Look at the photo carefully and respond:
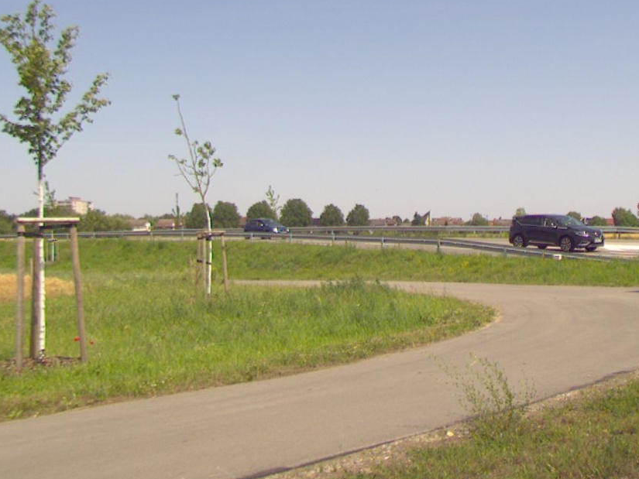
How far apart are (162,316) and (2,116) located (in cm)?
641

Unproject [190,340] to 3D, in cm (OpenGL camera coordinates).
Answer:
(-196, -150, -1216)

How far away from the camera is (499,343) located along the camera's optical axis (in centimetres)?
1079

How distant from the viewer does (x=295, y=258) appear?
127 ft

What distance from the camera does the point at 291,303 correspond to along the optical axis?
1542 centimetres

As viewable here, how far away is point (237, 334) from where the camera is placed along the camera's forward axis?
41.3 feet

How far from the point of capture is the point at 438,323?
13.3 meters

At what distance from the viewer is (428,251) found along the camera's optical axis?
33188 mm

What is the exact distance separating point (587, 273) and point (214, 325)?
13.1 meters

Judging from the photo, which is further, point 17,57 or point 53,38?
point 53,38

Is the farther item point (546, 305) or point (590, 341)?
point (546, 305)

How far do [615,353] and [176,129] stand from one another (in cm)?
1328

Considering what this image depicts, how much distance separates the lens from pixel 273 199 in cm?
7257

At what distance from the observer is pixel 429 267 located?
30.4 m

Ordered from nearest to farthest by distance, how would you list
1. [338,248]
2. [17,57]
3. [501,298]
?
[17,57], [501,298], [338,248]

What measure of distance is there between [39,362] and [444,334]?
5.75 meters

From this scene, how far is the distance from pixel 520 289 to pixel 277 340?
10022 millimetres

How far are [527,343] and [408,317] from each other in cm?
287

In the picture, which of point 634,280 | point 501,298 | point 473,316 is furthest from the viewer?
point 634,280

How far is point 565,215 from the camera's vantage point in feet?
113

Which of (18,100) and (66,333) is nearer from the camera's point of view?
(18,100)

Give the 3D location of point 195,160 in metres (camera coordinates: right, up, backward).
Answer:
(-3.07, 1.92, -19.65)

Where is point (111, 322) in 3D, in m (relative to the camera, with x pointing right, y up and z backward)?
(-3.90, -1.50, -14.96)
